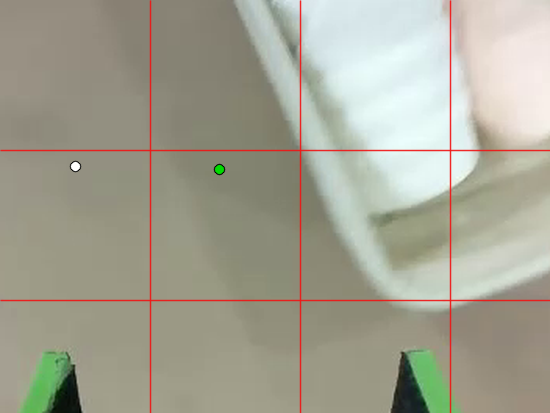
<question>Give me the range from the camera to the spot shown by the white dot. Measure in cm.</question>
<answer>The camera depth at the spot shown by the white dot is 36.7 centimetres.</answer>
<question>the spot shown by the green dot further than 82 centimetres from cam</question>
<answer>nope</answer>
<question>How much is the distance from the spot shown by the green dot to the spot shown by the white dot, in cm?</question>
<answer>A straight line from the spot shown by the green dot to the spot shown by the white dot would be 10.1 centimetres long.</answer>
